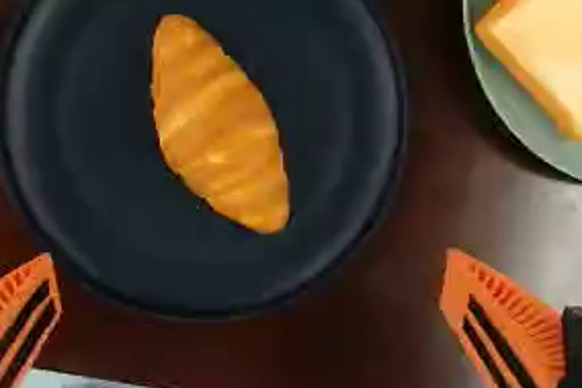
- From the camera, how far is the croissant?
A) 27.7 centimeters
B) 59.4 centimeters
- A) 27.7 centimeters
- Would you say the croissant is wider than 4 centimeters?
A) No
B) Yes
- B) Yes
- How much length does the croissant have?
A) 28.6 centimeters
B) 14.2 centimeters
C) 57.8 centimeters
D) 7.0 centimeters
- B) 14.2 centimeters
